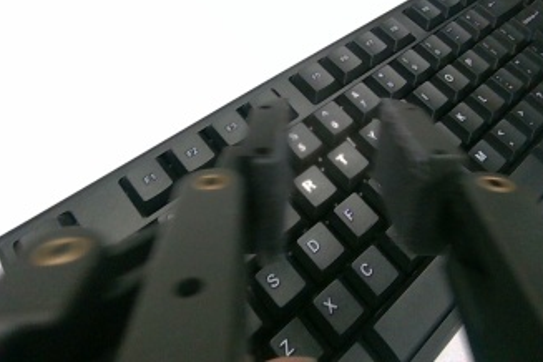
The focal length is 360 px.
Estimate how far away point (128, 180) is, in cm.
13.3
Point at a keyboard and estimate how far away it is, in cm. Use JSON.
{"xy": [498, 50], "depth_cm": 19.3}
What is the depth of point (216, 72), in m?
0.189
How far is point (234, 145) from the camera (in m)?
0.145
